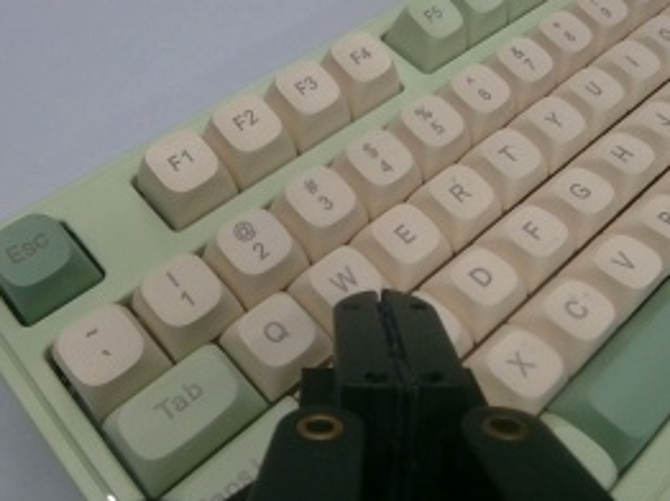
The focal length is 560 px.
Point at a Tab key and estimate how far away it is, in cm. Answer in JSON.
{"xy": [172, 407], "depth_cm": 10.0}
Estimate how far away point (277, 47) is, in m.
0.199
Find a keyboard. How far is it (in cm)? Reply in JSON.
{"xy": [492, 218], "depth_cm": 12.8}
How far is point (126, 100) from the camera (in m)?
0.184
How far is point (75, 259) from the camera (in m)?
0.111
